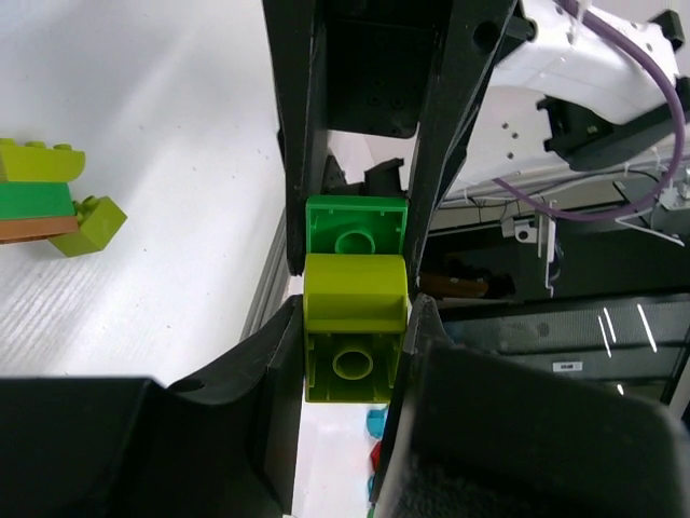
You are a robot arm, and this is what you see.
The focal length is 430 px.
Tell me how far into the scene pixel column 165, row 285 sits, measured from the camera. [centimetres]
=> Approximately 34.1 centimetres.
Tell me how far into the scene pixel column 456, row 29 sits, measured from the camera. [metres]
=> 0.123 metres from the camera.
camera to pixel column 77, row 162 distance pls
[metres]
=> The depth is 0.249 metres.
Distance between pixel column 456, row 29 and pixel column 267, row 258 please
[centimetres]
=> About 39.4 centimetres apart.
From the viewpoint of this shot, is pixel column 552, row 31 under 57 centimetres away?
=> yes
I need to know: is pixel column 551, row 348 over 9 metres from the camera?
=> no
